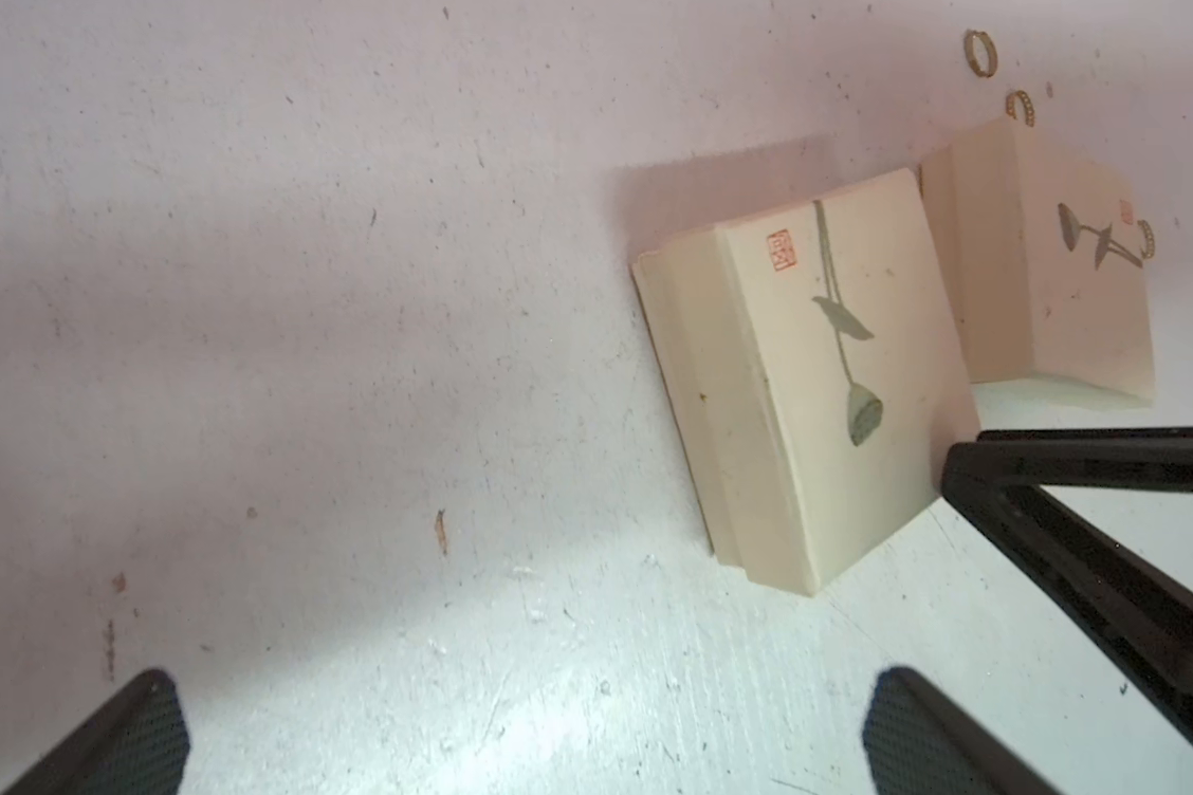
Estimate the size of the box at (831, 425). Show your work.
Actual size ~ 8.4 cm
Opposite edges: (770, 212), (867, 550)
Size in pixels = sqrt((867 - 770)**2 + (550 - 212)**2) = 352 px
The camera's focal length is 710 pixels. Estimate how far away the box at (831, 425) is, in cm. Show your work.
Distance from the camera = focal length * actual size / size in pixels = 710 * 8.4 / 352 = 16.9 cm
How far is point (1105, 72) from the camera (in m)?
0.375
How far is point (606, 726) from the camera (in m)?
0.180
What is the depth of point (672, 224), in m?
0.214
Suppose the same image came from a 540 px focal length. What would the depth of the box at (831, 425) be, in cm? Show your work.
Distance from the camera = focal length * actual size / size in pixels = 540 * 8.4 / 352 = 12.9 cm
